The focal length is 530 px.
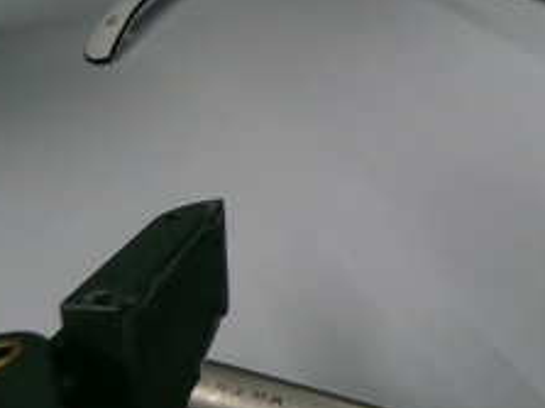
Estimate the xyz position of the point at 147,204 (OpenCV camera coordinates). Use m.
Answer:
(-0.042, 0.000, 0.193)

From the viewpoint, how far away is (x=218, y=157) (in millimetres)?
198

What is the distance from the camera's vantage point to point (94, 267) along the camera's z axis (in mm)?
180

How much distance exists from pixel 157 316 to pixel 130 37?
0.23m

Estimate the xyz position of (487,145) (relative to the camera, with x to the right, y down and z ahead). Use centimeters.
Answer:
(7.1, -1.9, 16.7)

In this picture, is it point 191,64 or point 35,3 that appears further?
point 35,3

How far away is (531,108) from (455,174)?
4.0 centimetres

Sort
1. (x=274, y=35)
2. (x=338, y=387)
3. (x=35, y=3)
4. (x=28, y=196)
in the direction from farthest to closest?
(x=35, y=3)
(x=274, y=35)
(x=28, y=196)
(x=338, y=387)

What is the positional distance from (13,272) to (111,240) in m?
0.03

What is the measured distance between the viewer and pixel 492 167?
16.0cm

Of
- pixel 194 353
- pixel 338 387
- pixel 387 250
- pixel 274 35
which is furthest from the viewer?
pixel 274 35

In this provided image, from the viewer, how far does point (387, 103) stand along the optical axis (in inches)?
7.57

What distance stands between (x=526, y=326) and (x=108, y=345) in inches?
4.06

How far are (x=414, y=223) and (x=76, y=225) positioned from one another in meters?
0.12

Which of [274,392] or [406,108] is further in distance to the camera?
[406,108]

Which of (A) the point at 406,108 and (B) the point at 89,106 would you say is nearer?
(A) the point at 406,108

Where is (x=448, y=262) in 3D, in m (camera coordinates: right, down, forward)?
(0.050, 0.017, 0.144)

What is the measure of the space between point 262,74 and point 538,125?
11.3cm

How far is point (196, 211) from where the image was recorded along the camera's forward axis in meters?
0.09

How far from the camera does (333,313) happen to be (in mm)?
145

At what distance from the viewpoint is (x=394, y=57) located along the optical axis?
20.9 centimetres

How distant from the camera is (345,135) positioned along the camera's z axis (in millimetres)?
188

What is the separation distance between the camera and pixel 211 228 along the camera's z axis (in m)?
0.09
